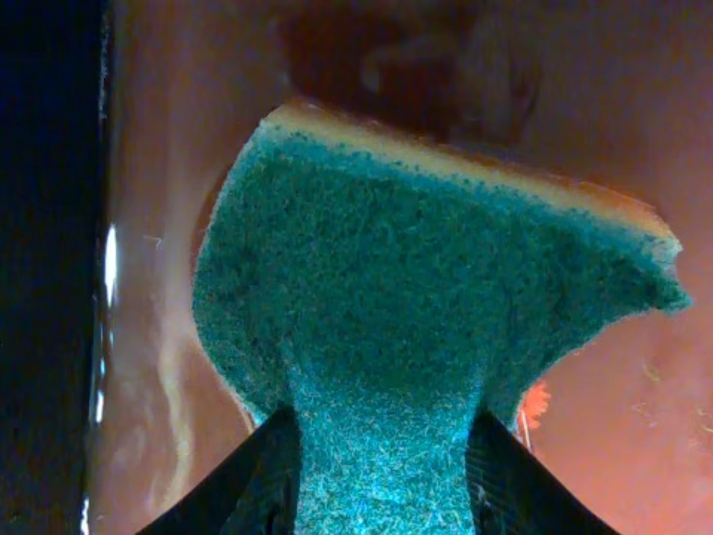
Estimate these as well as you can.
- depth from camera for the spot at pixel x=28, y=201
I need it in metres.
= 0.072
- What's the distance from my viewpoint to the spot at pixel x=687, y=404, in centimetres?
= 10.3
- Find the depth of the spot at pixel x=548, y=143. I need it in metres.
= 0.081
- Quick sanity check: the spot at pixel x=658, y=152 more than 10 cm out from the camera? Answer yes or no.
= no
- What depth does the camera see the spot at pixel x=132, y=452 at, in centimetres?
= 11.2
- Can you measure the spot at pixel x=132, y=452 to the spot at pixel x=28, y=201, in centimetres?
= 6.6
